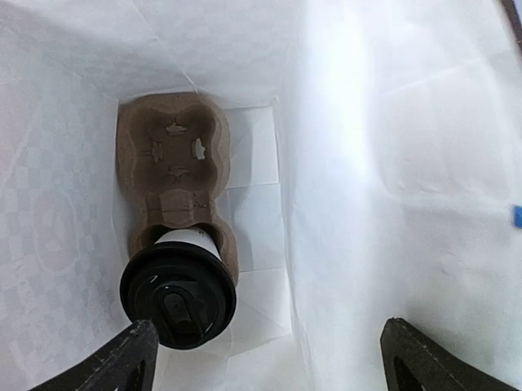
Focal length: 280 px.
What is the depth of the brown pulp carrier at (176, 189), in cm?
26.2
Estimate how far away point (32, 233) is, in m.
0.115
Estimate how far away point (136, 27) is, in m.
0.118
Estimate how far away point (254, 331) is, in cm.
31.1
